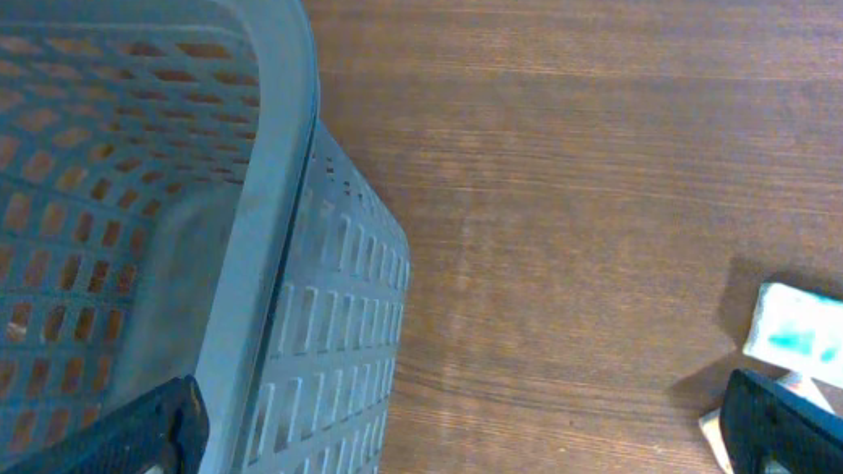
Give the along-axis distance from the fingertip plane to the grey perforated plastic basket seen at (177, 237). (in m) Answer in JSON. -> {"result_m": 0.328}
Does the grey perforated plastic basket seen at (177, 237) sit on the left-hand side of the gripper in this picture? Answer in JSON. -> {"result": true}
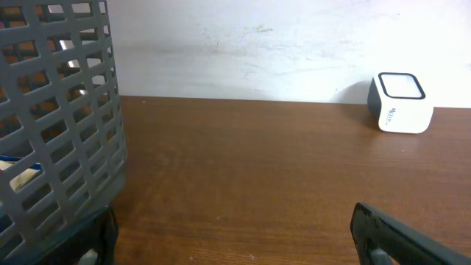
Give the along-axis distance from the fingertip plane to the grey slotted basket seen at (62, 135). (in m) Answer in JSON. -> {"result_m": 0.124}
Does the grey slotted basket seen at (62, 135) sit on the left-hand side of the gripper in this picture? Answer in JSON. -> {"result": true}
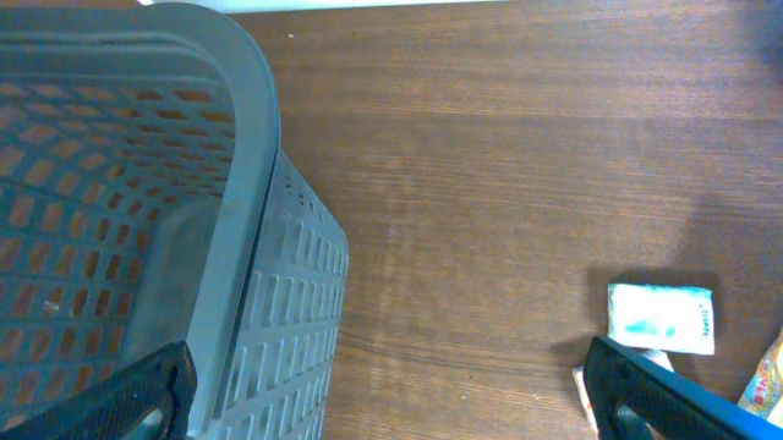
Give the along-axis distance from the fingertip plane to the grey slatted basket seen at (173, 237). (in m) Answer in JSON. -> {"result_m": 0.327}
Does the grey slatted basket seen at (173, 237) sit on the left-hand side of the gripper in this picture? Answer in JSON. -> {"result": true}
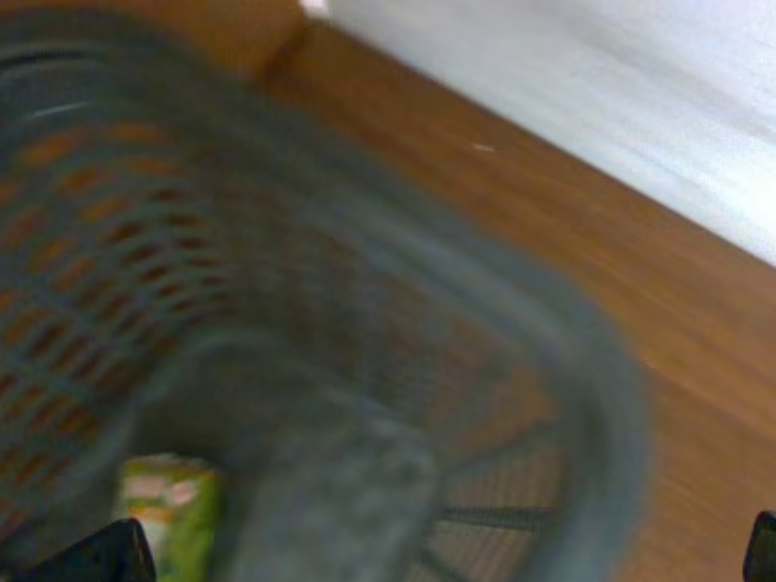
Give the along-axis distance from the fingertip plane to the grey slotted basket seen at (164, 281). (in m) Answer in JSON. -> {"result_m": 0.282}
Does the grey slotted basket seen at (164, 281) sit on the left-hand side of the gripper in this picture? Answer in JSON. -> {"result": true}
